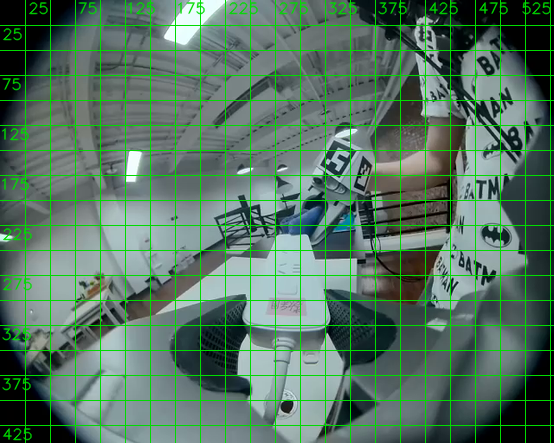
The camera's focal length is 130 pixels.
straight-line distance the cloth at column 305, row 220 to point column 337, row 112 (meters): 4.85
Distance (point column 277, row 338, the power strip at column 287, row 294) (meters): 0.03
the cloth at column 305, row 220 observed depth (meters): 0.23
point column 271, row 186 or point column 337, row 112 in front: point column 337, row 112
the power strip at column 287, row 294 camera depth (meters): 0.09
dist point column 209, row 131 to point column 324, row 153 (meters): 3.43
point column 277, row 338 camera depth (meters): 0.06
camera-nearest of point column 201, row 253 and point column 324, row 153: point column 324, row 153
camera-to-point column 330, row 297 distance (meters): 0.08
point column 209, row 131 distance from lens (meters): 2.43
